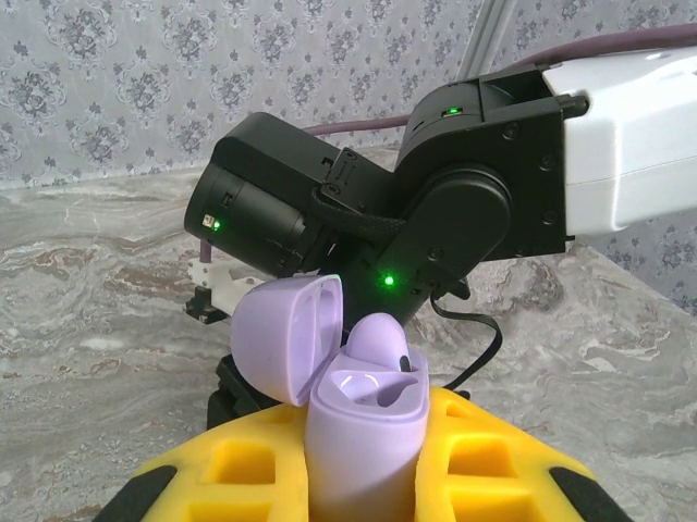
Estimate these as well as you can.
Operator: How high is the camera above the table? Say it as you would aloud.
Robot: three hundred twenty-three millimetres
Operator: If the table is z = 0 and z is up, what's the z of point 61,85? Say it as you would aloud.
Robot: one hundred seven millimetres
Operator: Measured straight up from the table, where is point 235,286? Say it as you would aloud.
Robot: one hundred nineteen millimetres
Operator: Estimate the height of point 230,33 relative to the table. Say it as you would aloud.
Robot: one hundred seventy millimetres
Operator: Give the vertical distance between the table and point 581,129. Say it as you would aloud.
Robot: two hundred eighty-four millimetres
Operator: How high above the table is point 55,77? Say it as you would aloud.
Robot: one hundred sixteen millimetres
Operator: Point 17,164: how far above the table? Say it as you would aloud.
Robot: seventeen millimetres
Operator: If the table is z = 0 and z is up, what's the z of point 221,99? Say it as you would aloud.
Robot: eighty-five millimetres
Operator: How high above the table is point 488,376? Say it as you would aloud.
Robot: zero millimetres
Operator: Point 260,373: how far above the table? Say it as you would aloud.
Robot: two hundred sixty-two millimetres
